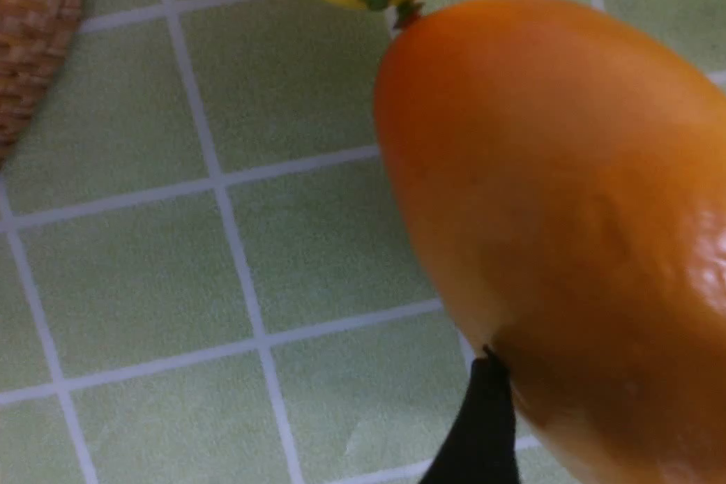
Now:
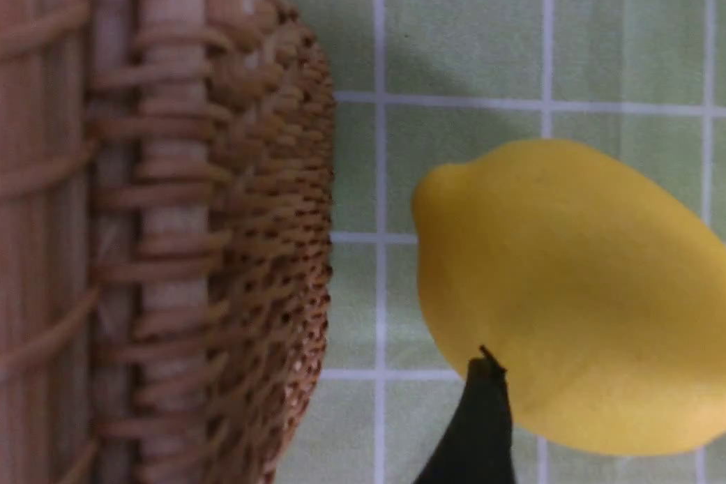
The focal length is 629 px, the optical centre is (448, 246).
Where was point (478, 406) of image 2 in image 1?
on the gripper
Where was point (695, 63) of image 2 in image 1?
out of view
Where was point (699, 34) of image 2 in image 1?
out of view
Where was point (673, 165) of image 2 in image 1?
out of view
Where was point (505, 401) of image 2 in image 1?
on the gripper
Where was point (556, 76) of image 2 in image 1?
out of view
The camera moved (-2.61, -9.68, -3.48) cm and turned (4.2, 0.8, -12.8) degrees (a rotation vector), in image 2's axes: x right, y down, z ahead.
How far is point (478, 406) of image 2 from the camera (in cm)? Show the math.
In image 1: it moves with the camera, so can't triangulate
Estimated depth ≈ 9.8 cm
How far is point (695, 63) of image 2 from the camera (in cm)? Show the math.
In image 1: out of view, so can't triangulate
Estimated depth ≈ 19.2 cm
